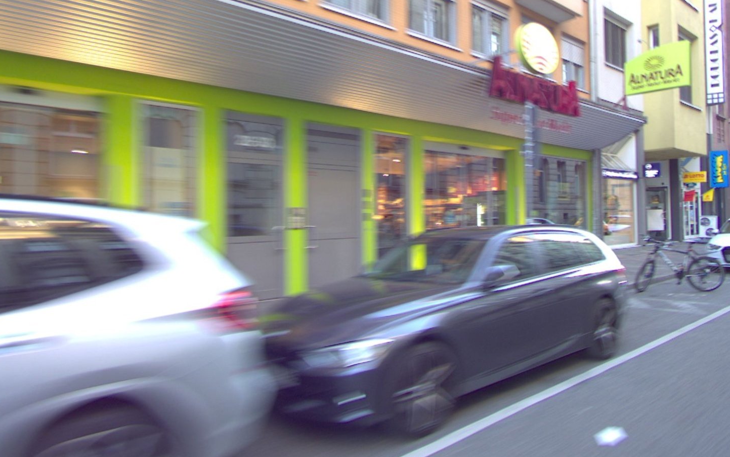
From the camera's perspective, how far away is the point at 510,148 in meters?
12.9

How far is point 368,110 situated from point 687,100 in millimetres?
14404

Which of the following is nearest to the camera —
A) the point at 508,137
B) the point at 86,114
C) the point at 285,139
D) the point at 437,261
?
the point at 437,261

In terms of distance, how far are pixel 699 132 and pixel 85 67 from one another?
2013 centimetres

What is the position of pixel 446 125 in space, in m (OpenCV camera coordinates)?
(1.81, -2.19, 10.96)

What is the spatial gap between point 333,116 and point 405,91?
4.56ft

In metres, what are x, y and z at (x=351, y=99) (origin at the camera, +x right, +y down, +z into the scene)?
(-0.24, -2.22, 8.82)

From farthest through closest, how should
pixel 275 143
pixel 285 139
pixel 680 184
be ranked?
pixel 680 184 → pixel 275 143 → pixel 285 139

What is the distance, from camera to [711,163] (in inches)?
886

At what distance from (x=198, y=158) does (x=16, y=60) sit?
243 cm

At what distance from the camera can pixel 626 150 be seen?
713 inches

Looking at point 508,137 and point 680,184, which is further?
point 680,184

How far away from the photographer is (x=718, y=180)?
2216 cm

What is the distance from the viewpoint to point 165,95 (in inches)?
280

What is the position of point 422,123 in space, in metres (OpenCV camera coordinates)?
(1.20, -2.13, 10.46)

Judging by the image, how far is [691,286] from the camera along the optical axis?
10124 mm

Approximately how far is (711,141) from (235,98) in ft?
76.3

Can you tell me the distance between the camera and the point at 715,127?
22.6 meters

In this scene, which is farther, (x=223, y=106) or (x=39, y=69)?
(x=223, y=106)

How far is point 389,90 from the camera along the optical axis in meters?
8.78

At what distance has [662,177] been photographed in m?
20.8

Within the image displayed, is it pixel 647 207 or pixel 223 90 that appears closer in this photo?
pixel 223 90

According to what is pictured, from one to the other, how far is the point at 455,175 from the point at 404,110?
9.30 m
